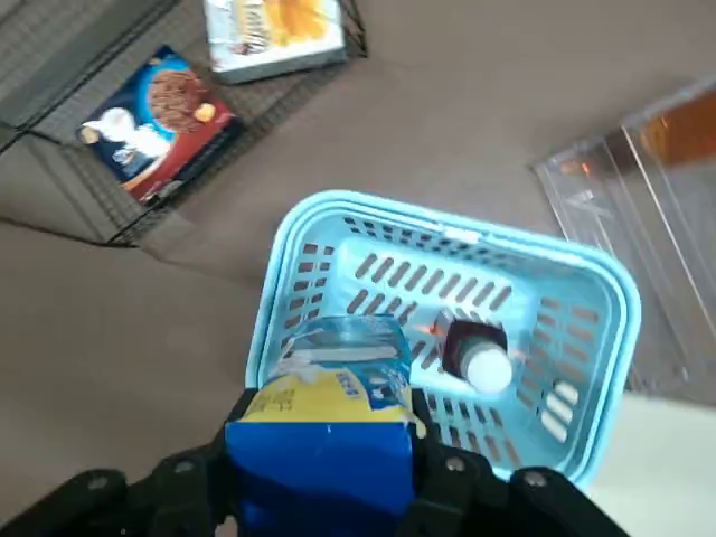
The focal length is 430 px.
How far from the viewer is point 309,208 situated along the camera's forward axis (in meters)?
0.380

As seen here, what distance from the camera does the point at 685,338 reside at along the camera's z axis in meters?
0.526

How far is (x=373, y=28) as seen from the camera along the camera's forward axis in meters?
0.547

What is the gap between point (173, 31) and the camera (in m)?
0.570

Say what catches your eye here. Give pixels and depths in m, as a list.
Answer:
- bottle [486,364]: 0.351 m
- basket [446,223]: 0.372 m
- packet [326,464]: 0.114 m

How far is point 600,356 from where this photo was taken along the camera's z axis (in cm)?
38.1

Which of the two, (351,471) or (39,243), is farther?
(39,243)

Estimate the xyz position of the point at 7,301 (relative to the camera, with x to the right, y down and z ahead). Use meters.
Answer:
(-0.503, 0.040, 0.609)

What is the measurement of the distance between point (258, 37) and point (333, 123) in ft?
0.433

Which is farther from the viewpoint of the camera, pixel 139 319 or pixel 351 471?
pixel 139 319

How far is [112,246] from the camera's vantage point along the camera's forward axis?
1.939ft

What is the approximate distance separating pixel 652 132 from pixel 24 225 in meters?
0.787

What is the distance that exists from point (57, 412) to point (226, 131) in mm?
465

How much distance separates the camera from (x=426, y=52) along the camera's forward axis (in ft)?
1.779

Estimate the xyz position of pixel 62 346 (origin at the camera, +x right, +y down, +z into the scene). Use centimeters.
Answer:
(-42.2, 10.3, 60.4)

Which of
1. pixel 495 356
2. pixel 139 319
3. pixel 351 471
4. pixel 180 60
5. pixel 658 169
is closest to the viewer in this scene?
pixel 351 471

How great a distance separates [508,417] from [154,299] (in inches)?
18.97

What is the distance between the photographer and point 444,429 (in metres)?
0.454
